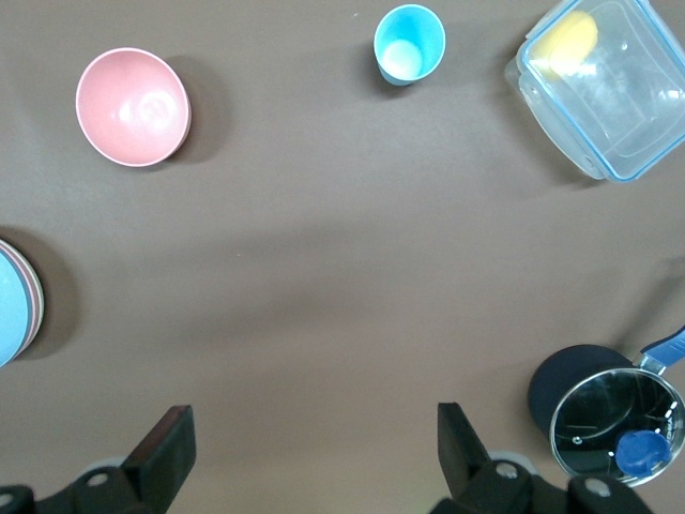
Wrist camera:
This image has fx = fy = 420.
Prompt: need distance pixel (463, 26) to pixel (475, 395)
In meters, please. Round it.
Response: about 0.50 m

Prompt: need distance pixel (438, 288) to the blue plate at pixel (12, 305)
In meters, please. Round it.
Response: about 0.58 m

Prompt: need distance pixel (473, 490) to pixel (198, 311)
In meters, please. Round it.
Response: about 0.55 m

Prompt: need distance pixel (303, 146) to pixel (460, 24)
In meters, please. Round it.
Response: about 0.25 m

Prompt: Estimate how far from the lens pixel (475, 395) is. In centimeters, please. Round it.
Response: about 61 cm

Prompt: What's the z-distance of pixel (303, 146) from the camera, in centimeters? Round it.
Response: about 54 cm

